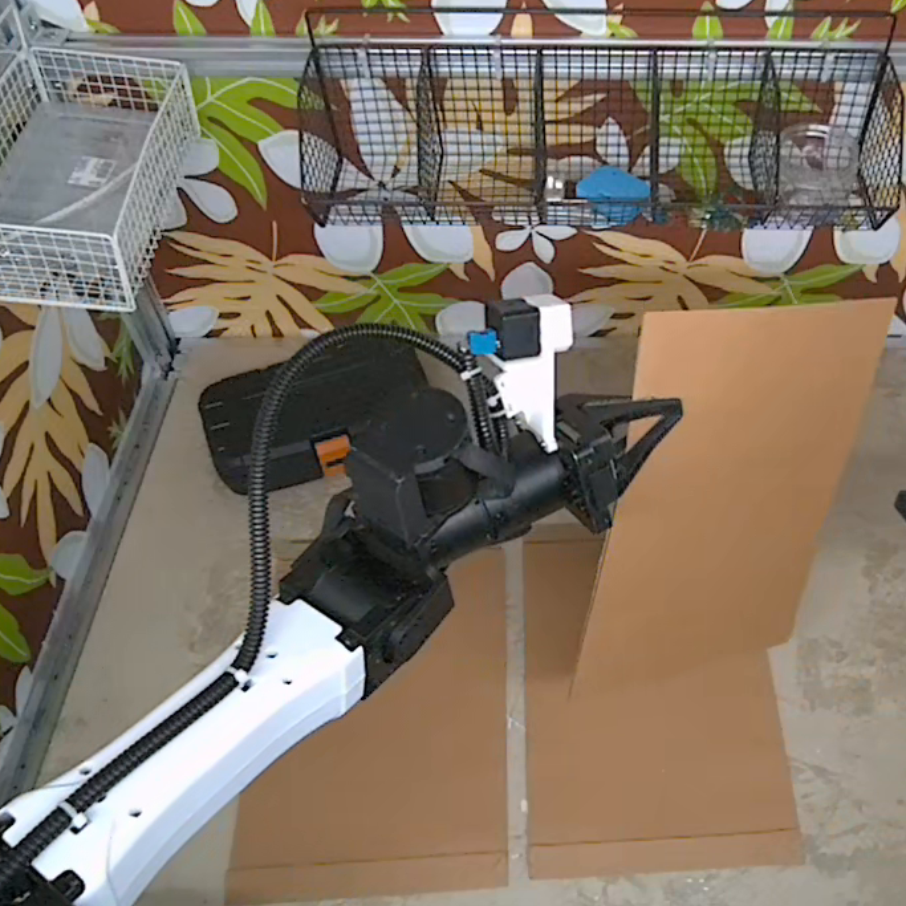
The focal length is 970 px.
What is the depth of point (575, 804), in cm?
87.6
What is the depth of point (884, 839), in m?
0.858
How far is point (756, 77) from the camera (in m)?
0.950
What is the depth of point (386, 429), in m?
0.542
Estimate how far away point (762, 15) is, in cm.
93.5
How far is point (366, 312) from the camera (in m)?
1.247
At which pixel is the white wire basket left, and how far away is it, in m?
(101, 158), 0.887 m
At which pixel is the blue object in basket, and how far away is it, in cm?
(616, 196), 95.8 cm
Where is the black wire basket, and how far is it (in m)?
(628, 120), 1.011 m
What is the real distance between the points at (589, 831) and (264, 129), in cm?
77.6
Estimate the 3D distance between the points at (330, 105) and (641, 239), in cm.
37.7
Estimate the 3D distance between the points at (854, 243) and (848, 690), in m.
0.530
